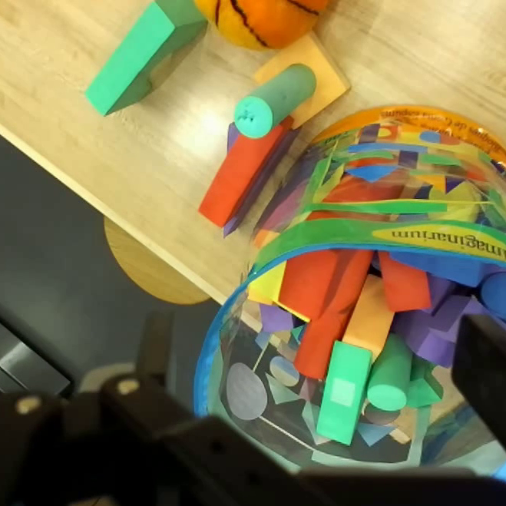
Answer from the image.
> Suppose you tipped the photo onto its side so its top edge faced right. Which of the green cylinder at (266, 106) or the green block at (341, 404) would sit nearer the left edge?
the green block
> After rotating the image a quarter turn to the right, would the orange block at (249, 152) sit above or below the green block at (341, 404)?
above
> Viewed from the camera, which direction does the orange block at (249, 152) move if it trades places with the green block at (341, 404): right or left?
right
